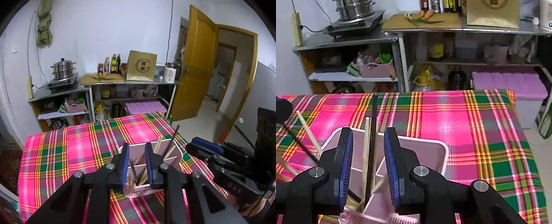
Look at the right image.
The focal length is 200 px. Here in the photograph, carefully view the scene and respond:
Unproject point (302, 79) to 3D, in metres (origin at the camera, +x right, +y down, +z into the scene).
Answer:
(-0.805, -0.223, 1.246)

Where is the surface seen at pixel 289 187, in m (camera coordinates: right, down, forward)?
(-0.048, 0.033, 0.064)

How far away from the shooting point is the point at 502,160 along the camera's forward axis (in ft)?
1.14

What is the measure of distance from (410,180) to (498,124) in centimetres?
39.1

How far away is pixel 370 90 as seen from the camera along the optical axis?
1.52 m

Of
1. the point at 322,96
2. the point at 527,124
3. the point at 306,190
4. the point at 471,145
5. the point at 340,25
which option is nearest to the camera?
the point at 306,190

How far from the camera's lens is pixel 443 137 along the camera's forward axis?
412 millimetres

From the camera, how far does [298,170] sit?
1.142 ft

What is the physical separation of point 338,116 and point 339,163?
16.90 inches

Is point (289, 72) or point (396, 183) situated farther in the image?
point (289, 72)

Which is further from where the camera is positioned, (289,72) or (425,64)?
(425,64)

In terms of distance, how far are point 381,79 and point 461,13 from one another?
0.70m

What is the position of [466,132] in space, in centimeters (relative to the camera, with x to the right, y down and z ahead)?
(11.5, 4.6, 41.6)

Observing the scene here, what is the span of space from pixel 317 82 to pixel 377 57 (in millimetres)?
589

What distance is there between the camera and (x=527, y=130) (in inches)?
50.82

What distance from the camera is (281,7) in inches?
35.28

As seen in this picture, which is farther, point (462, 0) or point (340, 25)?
point (462, 0)

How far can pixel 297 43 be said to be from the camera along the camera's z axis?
1102 mm

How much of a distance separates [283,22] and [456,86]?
1332 mm

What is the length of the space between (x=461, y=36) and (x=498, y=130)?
1.04m

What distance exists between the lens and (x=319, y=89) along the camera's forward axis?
56.14 inches

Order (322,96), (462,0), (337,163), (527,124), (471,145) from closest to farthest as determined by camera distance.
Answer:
(337,163) < (471,145) < (322,96) < (462,0) < (527,124)

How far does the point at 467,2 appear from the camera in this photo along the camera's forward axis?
0.87 metres
